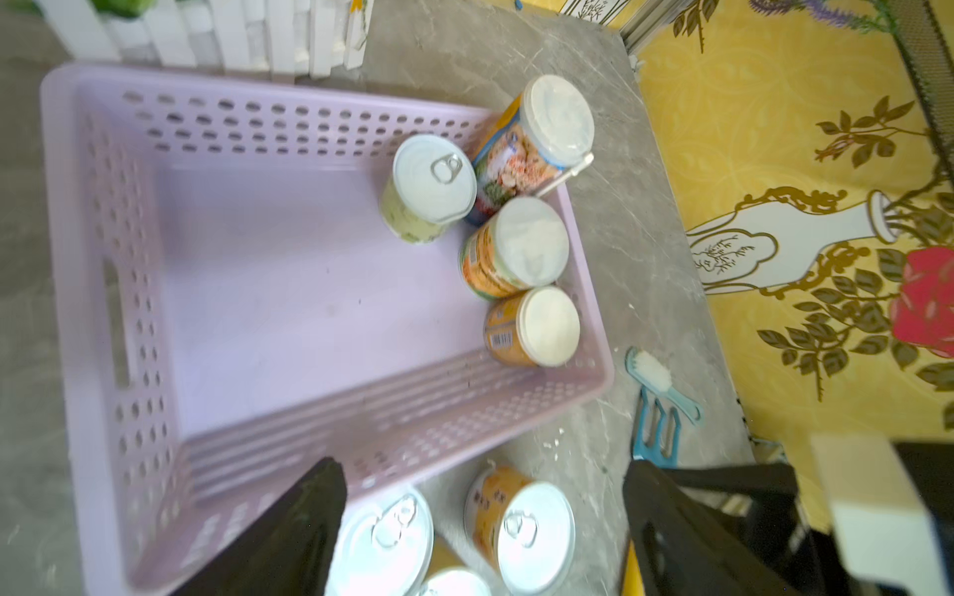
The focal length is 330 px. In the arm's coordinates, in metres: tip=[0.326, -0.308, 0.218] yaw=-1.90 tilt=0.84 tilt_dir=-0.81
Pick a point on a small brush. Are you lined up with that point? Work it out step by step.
Small brush: at (644, 367)
Where the gripper would land, going straight down: (361, 414)
Gap right in the image ≈ 0.343 m
Gap up in the image ≈ 0.040 m
Image right, in the arm's axes = (cos(yaw), sin(yaw)) = (cos(-1.90), sin(-1.90)) = (-0.323, -0.946)
Image up, in the arm's axes = (-sin(yaw), cos(yaw)) = (0.946, -0.323)
Move = gap right × image right + gap up × image up = 0.343 × (-0.323, -0.946) + 0.040 × (0.946, -0.323) = (-0.073, -0.337) m
Target = tip + move = (0.326, -0.308) + (-0.073, -0.337) = (0.253, -0.645) m
Distance to move = √((-0.073)² + (-0.337)²) = 0.345 m
Lined up (within 0.02 m)? 0.345 ≥ 0.02, so no
